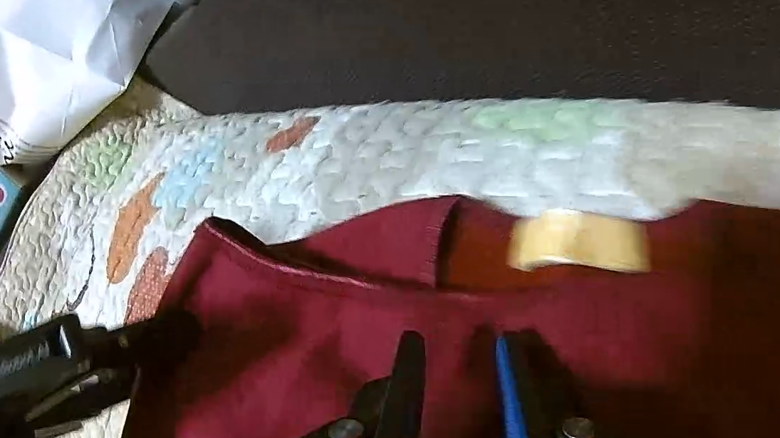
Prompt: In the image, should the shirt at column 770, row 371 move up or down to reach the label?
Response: up

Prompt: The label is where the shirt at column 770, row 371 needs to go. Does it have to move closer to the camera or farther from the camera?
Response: farther

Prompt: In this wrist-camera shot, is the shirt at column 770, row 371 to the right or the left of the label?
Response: right

